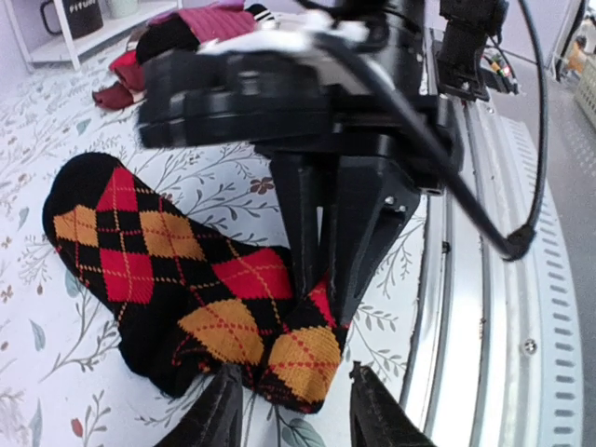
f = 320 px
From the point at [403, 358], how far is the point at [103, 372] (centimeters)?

16.5 centimeters

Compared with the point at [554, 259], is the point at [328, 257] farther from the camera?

no

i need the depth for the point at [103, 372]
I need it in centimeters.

14.1 centimeters

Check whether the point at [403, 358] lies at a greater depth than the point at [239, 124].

yes

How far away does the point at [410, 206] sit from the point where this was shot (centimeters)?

15.4 centimeters

